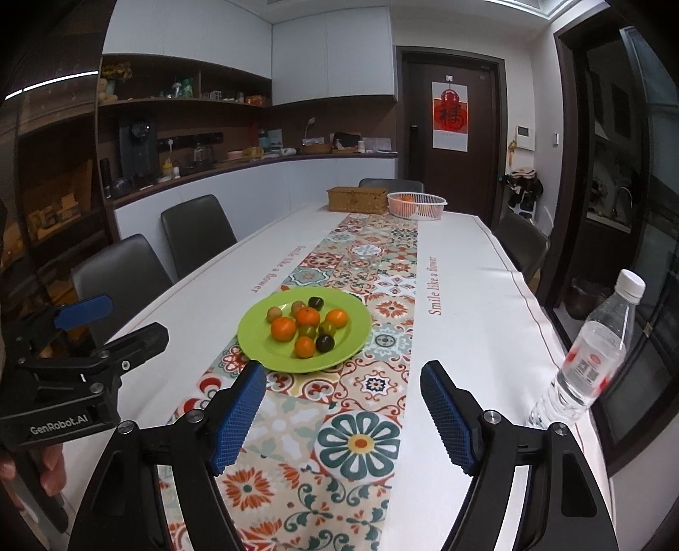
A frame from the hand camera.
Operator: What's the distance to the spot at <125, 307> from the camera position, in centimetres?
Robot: Approximately 68.5 centimetres.
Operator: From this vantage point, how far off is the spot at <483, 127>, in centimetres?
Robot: Close to 179.2 centimetres.
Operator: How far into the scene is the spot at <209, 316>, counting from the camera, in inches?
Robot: Close to 18.7 inches.
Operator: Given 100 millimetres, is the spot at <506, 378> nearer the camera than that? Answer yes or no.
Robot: no
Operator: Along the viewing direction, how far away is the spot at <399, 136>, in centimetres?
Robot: Approximately 191.6 centimetres.
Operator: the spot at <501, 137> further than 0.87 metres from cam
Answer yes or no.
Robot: yes
